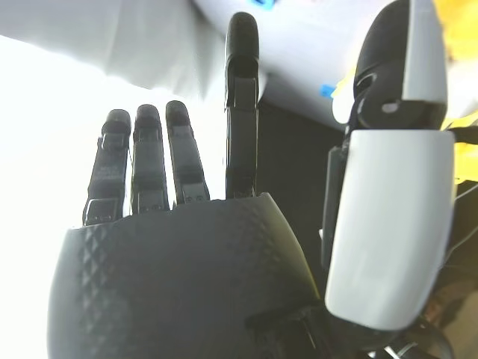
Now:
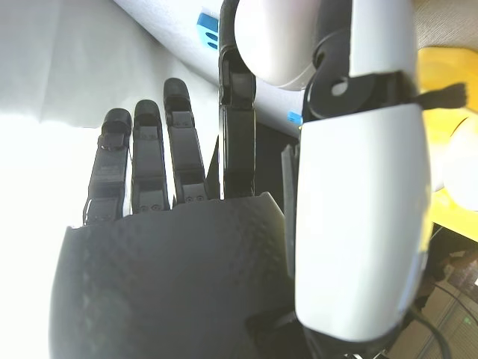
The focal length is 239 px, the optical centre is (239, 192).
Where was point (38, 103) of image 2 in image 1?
[101, 64]
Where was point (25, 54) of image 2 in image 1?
[95, 17]
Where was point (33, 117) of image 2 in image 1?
[97, 76]
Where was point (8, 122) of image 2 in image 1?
[77, 77]
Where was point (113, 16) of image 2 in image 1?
out of view
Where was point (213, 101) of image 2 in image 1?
hidden
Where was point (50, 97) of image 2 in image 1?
[111, 60]
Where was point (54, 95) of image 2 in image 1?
[115, 58]
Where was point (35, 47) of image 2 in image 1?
[103, 13]
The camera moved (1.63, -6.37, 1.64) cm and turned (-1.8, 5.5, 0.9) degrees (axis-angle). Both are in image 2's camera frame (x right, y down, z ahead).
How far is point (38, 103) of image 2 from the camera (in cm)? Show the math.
Same point in image 1: (101, 64)
Lens distortion: too large to triangulate
Depth ≈ 22.6 cm
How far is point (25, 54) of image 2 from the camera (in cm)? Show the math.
Same point in image 1: (95, 17)
Lens distortion: too large to triangulate
Depth ≈ 19.7 cm
